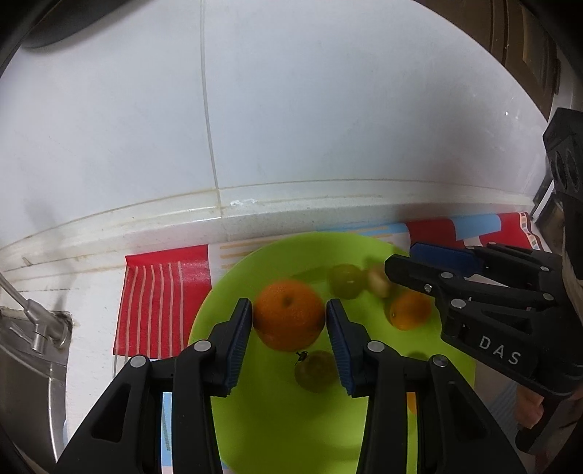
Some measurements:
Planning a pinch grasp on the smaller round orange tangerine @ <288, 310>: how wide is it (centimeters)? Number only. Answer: 3.5
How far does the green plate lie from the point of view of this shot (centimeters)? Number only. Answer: 10.8
